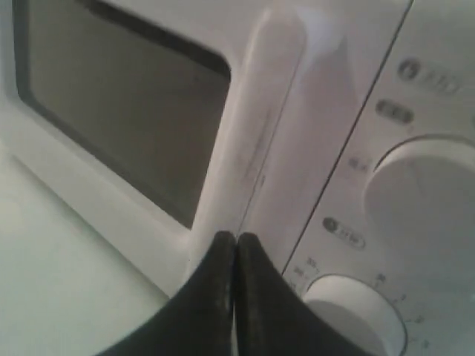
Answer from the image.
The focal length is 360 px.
how far sideways is the vertical bar handle at (x=252, y=133) from the tool tip
Give it in cm. Return JSON. Positive means right.

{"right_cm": 0.8}

From the camera's perspective on the wrist, up or down to point at the vertical bar handle at (x=252, y=133)? Return JSON.

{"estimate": "up"}

